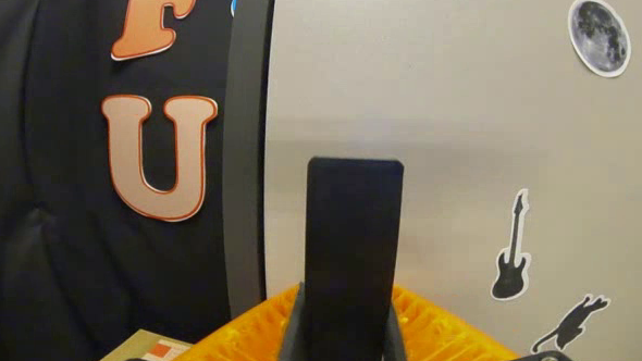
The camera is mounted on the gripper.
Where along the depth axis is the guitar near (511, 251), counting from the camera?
The camera is 14.2 centimetres from the guitar near (511, 251).
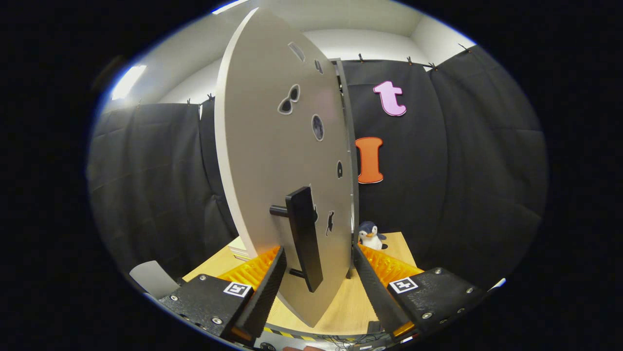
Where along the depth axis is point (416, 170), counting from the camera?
The camera is 79.2 centimetres from point (416, 170).
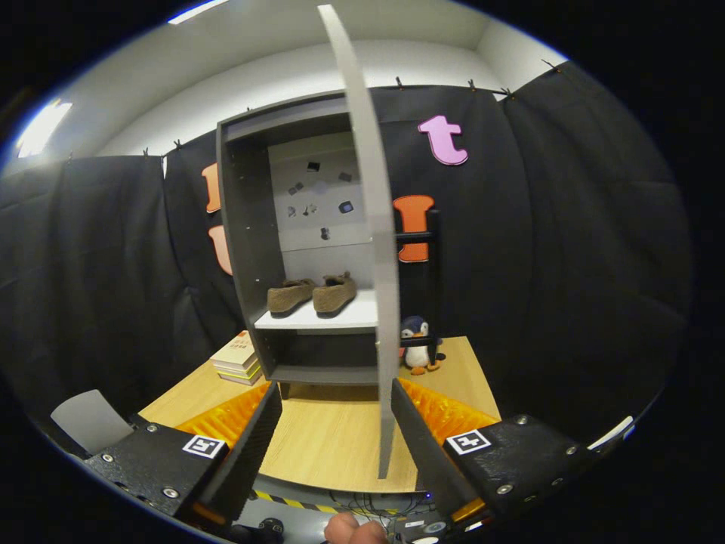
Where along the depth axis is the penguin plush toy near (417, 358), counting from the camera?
The camera is 70.1 centimetres from the penguin plush toy near (417, 358).
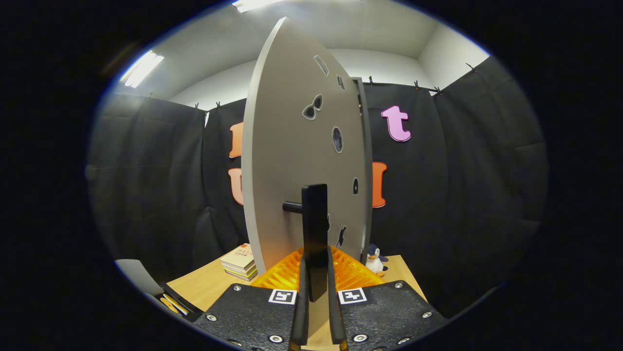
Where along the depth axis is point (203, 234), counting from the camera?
The camera is 89.6 centimetres from point (203, 234).
